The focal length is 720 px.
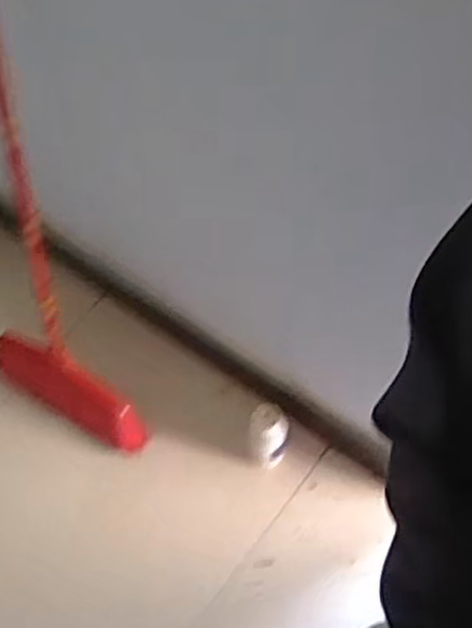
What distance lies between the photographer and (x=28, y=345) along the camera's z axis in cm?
133.7

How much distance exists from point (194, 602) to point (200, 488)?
207 millimetres

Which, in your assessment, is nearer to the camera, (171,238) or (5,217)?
(171,238)

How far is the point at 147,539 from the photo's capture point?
1284 mm

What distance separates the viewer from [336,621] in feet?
3.942

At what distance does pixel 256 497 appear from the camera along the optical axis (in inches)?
51.01

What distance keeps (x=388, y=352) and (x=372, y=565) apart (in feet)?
1.459

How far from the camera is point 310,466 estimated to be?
1315 mm

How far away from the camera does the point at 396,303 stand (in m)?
0.960

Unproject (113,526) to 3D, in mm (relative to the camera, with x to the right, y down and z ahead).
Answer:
(-227, 392, 1299)

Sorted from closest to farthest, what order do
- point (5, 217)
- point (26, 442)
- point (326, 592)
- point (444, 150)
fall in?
point (444, 150)
point (326, 592)
point (26, 442)
point (5, 217)

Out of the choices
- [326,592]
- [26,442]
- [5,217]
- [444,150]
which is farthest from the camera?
[5,217]

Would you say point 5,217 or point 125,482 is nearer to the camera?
point 125,482

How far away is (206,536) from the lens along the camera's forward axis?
4.189 ft

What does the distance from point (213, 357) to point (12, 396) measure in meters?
0.393

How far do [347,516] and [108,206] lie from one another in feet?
2.213

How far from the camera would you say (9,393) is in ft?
4.596

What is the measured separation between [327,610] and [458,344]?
1020mm

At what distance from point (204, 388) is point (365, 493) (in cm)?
37.4

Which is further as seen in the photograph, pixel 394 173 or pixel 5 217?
pixel 5 217

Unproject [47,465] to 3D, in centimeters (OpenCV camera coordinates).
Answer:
(-35.2, 28.6, 134.2)

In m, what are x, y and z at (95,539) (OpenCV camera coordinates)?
(-0.259, 0.415, 1.295)

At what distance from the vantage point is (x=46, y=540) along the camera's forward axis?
1300 mm
